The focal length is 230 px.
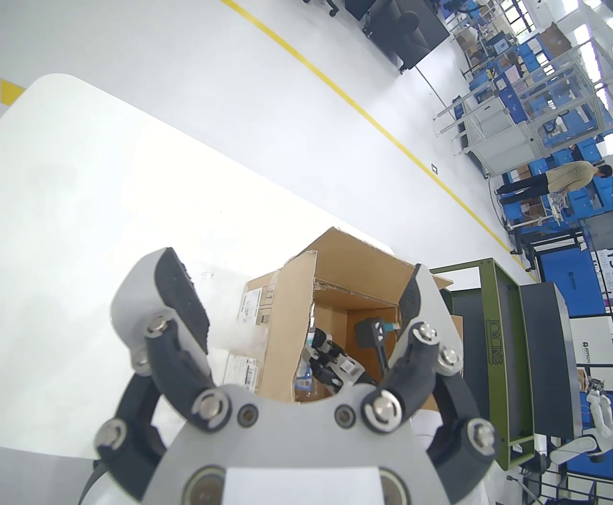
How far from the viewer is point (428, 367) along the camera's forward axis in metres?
0.07

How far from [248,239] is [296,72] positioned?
180.0cm

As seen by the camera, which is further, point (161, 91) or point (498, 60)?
point (498, 60)

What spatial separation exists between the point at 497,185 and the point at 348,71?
12.748 feet

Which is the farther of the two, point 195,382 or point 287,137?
point 287,137

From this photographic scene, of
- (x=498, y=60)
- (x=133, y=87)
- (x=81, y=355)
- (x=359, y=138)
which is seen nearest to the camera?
(x=81, y=355)

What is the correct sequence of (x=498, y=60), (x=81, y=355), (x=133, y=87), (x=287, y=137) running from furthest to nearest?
1. (x=498, y=60)
2. (x=287, y=137)
3. (x=133, y=87)
4. (x=81, y=355)

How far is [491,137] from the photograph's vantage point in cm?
295.1

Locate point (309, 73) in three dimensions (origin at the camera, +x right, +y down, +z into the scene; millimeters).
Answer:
(93, -1463, 1782)

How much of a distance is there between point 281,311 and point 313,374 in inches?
6.20

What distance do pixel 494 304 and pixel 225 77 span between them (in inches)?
70.24

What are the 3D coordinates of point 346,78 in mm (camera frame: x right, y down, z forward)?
(460, -1669, 2080)

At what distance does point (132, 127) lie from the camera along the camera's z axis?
1.405ft

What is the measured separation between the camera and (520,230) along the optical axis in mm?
3806

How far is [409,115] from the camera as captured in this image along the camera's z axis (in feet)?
8.68

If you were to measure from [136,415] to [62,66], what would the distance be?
1514 millimetres

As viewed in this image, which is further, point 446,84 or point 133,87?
point 446,84

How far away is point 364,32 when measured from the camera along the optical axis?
8.441ft

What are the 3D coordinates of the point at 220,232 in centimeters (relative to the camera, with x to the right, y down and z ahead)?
(-16.4, -4.8, 48.4)

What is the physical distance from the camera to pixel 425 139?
2.74 meters

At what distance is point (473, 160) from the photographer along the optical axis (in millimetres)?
3644

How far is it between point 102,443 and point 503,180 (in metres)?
6.00

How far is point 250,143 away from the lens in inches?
51.71
